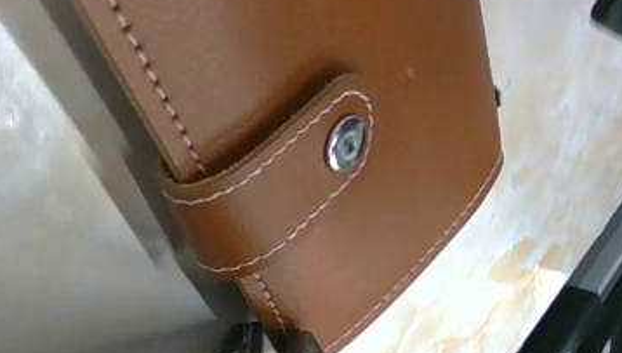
I want to know how far the point at (607,21) is from the camera. [metres] Digits only.
0.145
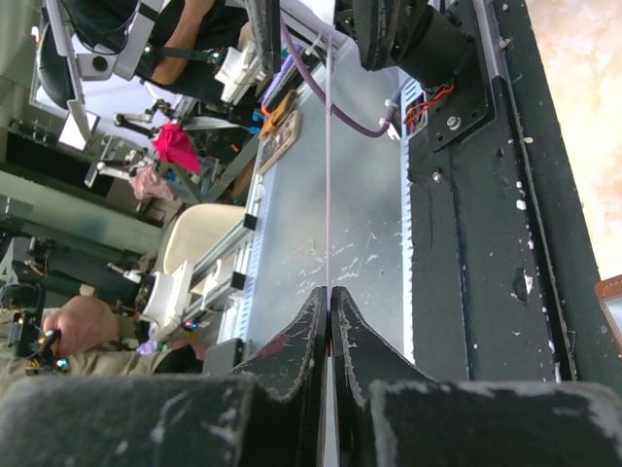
I want to know how far the cream chair near (188,241) is from the camera. [metres] Digits only.
1.517
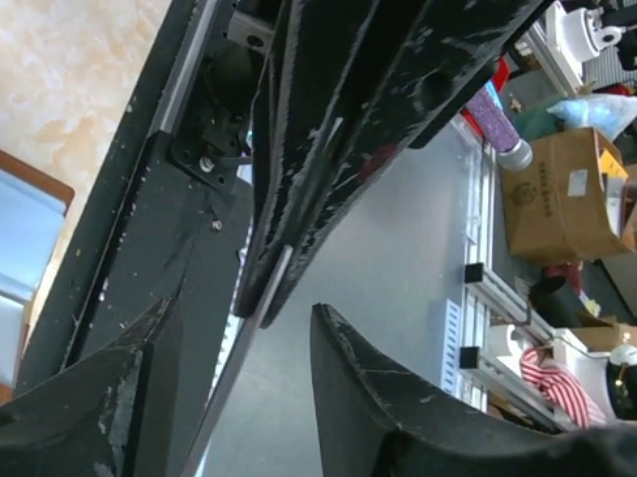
I want to know how far the point at (159,166) is from the camera. [metres] Digits only.
0.442
